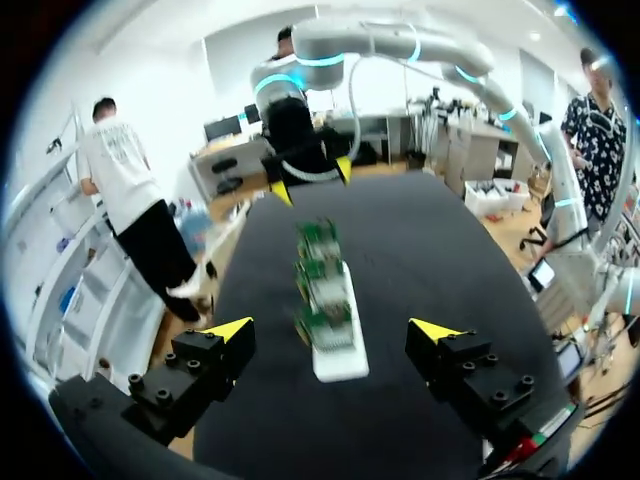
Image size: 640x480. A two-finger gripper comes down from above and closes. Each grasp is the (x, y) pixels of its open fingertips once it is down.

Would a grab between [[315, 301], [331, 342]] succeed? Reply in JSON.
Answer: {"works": true}

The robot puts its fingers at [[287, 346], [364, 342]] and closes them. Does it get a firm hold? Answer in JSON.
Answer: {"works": false, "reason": "misses"}

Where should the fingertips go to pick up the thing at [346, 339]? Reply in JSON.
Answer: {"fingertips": [[290, 327], [359, 317]]}

